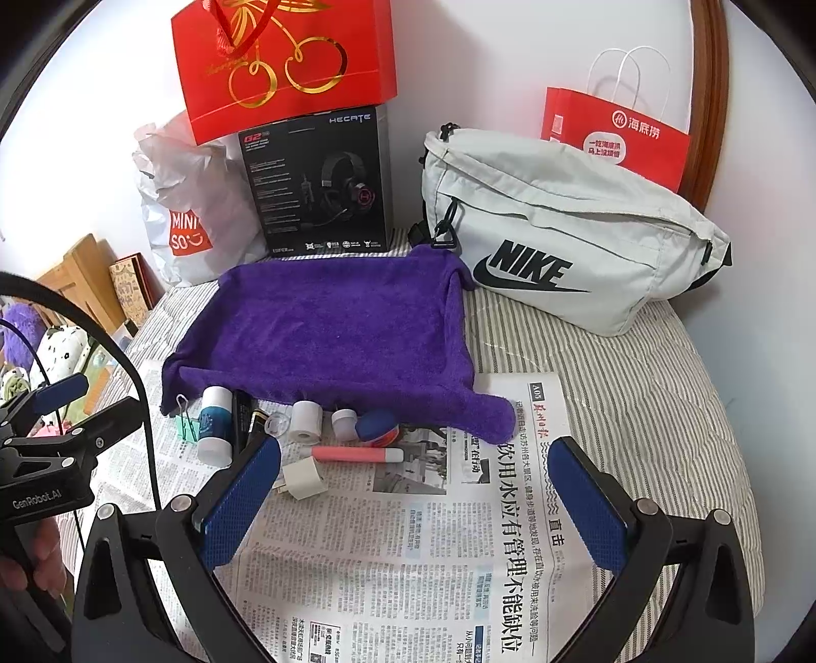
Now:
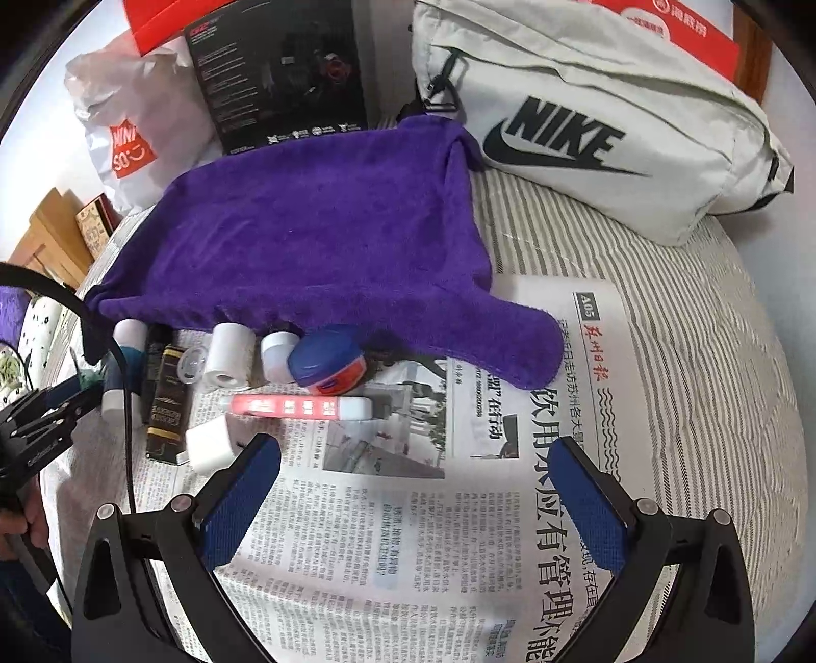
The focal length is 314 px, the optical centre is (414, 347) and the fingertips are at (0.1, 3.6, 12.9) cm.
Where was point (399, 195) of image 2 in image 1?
[413, 314]
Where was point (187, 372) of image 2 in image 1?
[272, 430]
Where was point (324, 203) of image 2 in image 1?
[358, 315]
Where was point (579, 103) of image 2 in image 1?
[540, 243]
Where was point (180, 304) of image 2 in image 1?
[261, 382]
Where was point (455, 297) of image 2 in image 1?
[451, 392]
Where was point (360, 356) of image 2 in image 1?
[396, 426]
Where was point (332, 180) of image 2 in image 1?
[362, 295]
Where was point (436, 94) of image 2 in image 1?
[440, 234]
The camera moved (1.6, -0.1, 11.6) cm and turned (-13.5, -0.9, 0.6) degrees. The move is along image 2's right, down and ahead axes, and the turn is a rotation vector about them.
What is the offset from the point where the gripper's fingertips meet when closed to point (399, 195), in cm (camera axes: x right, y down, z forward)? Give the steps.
Match in image 1: (413, 314)
Lens distortion: too large to triangulate
Depth by eye ≈ 23.7 cm
Right of the camera ≈ -1.2 cm
Down from the camera ≈ -12.5 cm
Offset = (right, down, depth) - fingertips = (-1.2, -12.5, 23.7) - (0.1, 3.6, 12.9) = (-1.3, -16.1, 10.8) cm
Would closing now pinch that exact spot? no
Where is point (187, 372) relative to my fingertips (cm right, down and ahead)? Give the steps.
Match in image 1: (272, 430)
Lens distortion: too large to triangulate
Depth by eye ≈ 15.6 cm
Right of the camera ≈ -14.0 cm
Down from the camera ≈ 1.6 cm
Offset = (right, down, depth) - fingertips = (-14.0, 1.6, 15.6) - (0.1, 3.6, 12.9) = (-14.1, -2.0, 2.7) cm
Would closing now pinch that exact spot? no
